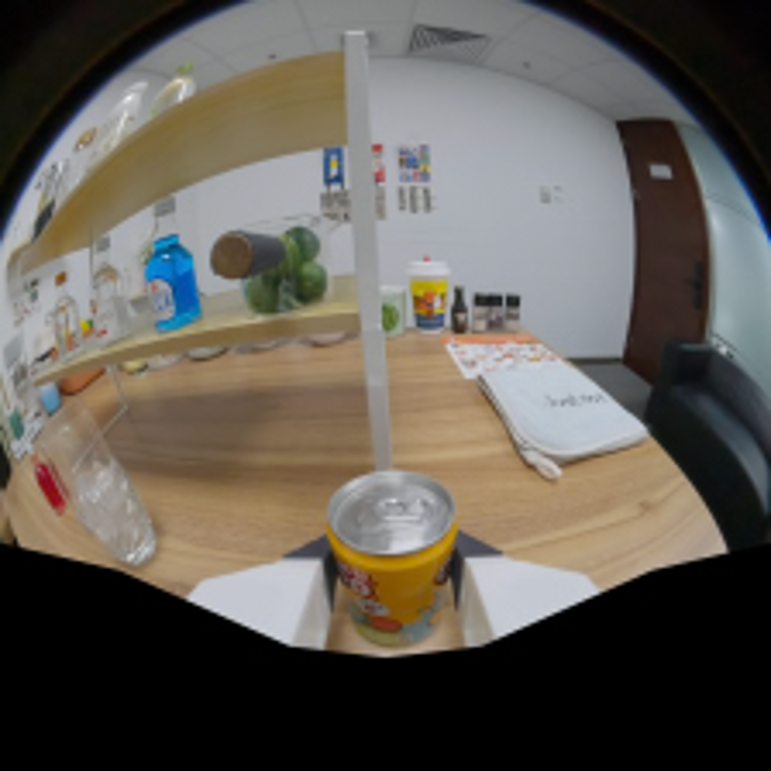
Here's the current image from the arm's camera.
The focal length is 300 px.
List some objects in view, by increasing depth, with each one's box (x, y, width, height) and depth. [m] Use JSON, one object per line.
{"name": "brown cylindrical object", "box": [210, 231, 76, 48], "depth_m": 0.095}
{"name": "green fruit", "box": [275, 234, 28, 45], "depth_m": 0.148}
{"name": "blue bottle", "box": [145, 196, 55, 134], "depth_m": 0.149}
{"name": "green fruit", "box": [244, 275, 35, 38], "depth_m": 0.151}
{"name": "green fruit", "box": [286, 227, 34, 35], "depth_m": 0.152}
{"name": "green fruit", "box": [296, 262, 31, 41], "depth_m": 0.161}
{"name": "white drawstring bag", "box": [478, 361, 169, 117], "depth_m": 0.298}
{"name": "green fruit", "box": [382, 303, 17, 27], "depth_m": 0.582}
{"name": "small dark bottle", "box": [451, 286, 17, 48], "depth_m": 0.604}

